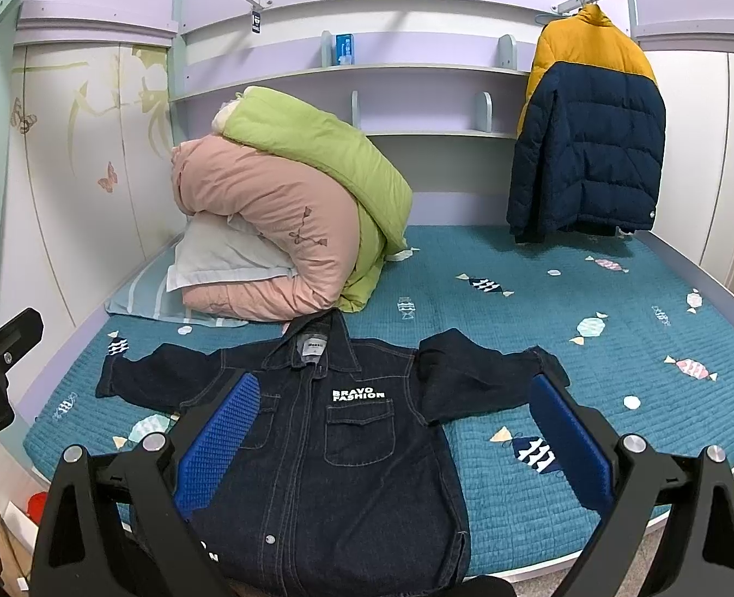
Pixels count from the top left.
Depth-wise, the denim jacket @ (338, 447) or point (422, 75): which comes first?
denim jacket @ (338, 447)
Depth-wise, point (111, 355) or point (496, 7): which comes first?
point (111, 355)
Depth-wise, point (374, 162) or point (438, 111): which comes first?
point (374, 162)
